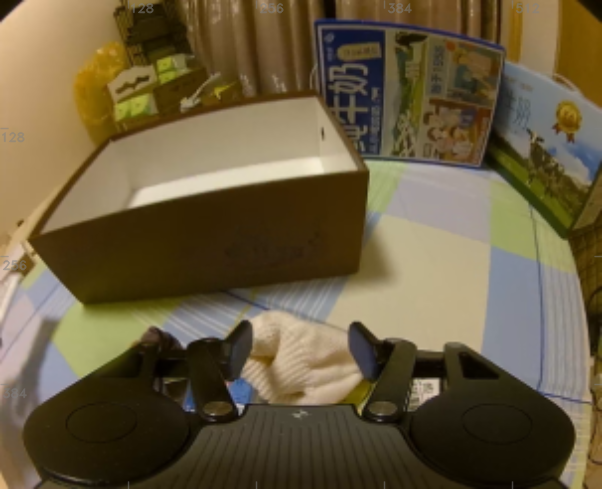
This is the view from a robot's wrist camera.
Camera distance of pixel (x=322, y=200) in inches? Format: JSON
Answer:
{"result_in": 8}
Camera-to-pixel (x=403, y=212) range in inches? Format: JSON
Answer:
{"result_in": 13}
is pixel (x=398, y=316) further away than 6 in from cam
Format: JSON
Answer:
{"result": true}
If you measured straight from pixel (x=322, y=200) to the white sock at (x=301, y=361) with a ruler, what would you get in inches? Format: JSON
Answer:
{"result_in": 5}
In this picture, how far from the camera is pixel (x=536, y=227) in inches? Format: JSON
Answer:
{"result_in": 12}
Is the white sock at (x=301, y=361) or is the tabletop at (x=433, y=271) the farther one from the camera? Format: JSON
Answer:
{"result": "tabletop"}
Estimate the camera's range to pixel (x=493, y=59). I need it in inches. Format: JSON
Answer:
{"result_in": 10}
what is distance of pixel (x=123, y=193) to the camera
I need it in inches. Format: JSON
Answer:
{"result_in": 16}
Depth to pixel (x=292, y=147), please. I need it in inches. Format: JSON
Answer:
{"result_in": 16}
